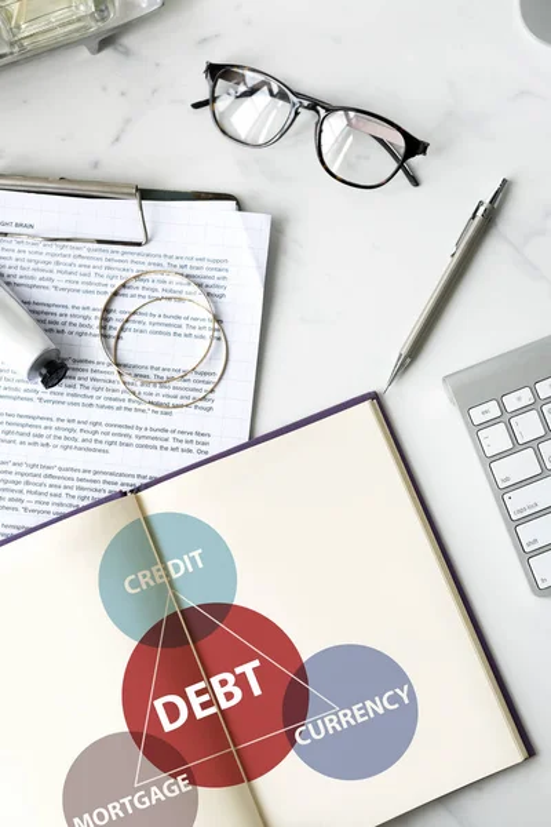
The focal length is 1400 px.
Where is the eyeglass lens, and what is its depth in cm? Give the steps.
Pixel: (360, 148)
Opposite edges: (321, 128), (398, 166)
Apparent span = √((398 - 321)² + (166 - 128)²) = 86 px
Physical span ≈ 4.8 cm
Depth = focal length × physical span / apparent span = 1400 × 4.8 / 86 = 78.1 cm
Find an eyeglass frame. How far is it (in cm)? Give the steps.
Pixel: (321, 116)
Opposite edges: (208, 83), (423, 155)
Apparent span = √((423 - 208)² + (155 - 83)²) = 227 px
Physical span ≈ 12.6 cm
Depth = focal length × physical span / apparent span = 1400 × 12.6 / 227 = 77.7 cm
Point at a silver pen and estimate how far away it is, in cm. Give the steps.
Pixel: (449, 280)
Opposite edges: (386, 390), (504, 178)
Apparent span = √((504 - 386)² + (390 - 178)²) = 243 px
Physical span ≈ 13.5 cm
Depth = focal length × physical span / apparent span = 1400 × 13.5 / 243 = 77.8 cm
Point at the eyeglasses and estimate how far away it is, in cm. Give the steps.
Pixel: (335, 127)
Opposite edges: (208, 83), (418, 179)
Apparent span = √((418 - 208)² + (179 - 83)²) = 231 px
Physical span ≈ 13.0 cm
Depth = focal length × physical span / apparent span = 1400 × 13.0 / 231 = 78.8 cm
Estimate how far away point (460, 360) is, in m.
0.785
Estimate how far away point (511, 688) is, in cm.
77.4
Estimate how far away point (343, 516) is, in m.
0.776
